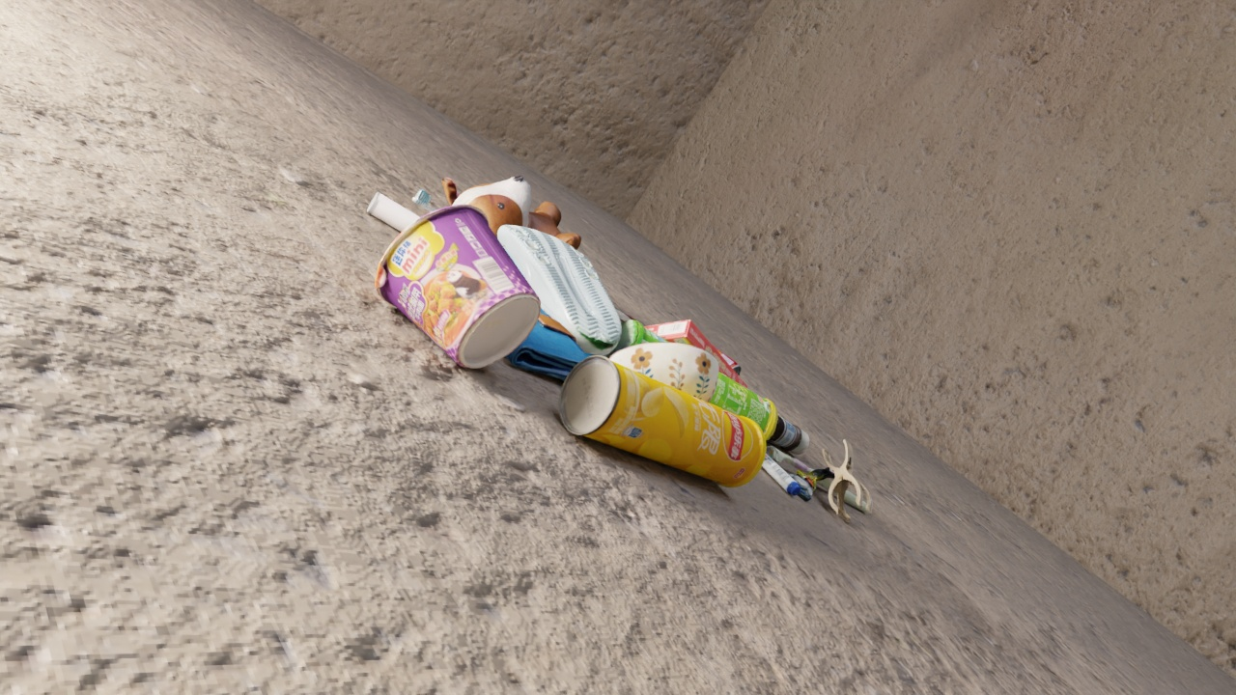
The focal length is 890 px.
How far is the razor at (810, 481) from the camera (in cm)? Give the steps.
Edge pixels: (792, 476), (834, 476)
Real span across the view ≈ 5.2 cm
Apparent span = 834 - 792 = 42 px
Depth = focal length × real span / apparent span = 890 × 5.2 / 42 = 110.2 cm
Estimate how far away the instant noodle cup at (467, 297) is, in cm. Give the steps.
Edge pixels: (403, 228), (519, 345)
Real span across the view ≈ 13.5 cm
Apparent span = √((519 - 403)² + (345 - 228)²) = 165 px
Depth = focal length × real span / apparent span = 890 × 13.5 / 165 = 72.8 cm
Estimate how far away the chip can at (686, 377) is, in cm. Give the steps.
Edge pixels: (623, 336), (778, 415)
Real span across the view ≈ 20.2 cm
Apparent span = √((778 - 623)² + (415 - 336)²) = 174 px
Depth = focal length × real span / apparent span = 890 × 20.2 / 174 = 103.3 cm
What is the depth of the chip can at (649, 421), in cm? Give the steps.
Edge pixels: (561, 386), (764, 455)
Real span across the view ≈ 19.3 cm
Apparent span = √((764 - 561)² + (455 - 386)²) = 214 px
Depth = focal length × real span / apparent span = 890 × 19.3 / 214 = 80.3 cm
